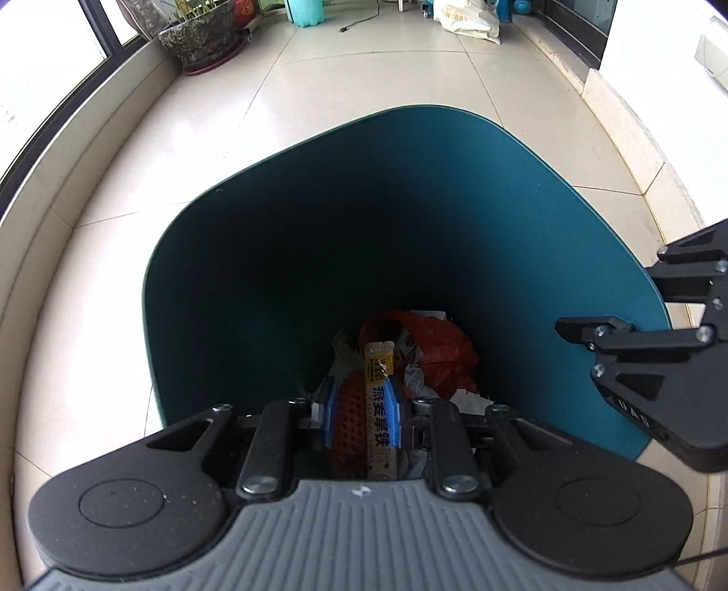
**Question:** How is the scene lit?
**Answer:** Bright daylight, shadowed inside the bin

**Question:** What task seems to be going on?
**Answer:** Putting an item into the trash

**Question:** How far does the tall teal trash bin near (282,237) sit from the potted plant near (199,36)? A rough figure will do. Write numbers in words.
**Answer:** One hundred five centimetres

**Question:** Which of the surface at (374,422) and the surface at (430,35) is at the front, depth-wise?
**Answer:** The surface at (374,422)

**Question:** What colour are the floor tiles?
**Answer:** The floor tiles are cream.

**Question:** So how far away from us is the tall teal trash bin near (282,237) in this picture? A rough figure will do. Write numbers in words.
**Answer:** Twenty-two centimetres

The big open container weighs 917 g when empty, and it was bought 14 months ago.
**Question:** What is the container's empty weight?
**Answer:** 917 g

**Question:** How far away does the potted plant near (199,36) sit from the point where this was shot? A rough figure will do. Write numbers in words.
**Answer:** Seventy-three centimetres

